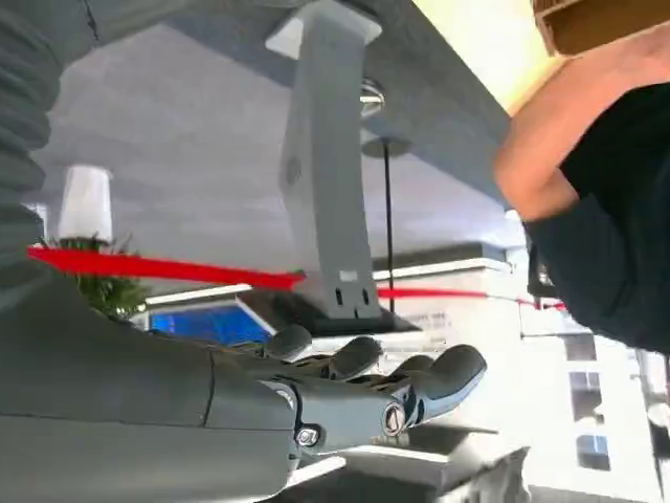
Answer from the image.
how much further is the spot at [415, 173] than the spot at [462, 101] from the cam
Answer in feet. Digits only.
3.0
i need the depth for the spot at [423, 141]
Answer in feet. Digits only.
8.5
Measured from the camera, is the spot at [319, 45] farther than the spot at [245, 133]? Return a boolean.
false
Where along the depth axis is the spot at [343, 160], counting from the camera? Answer in feet. Digits only.
4.7
Depth reading at the spot at [351, 97]? Answer in feet. Digits only.
4.9
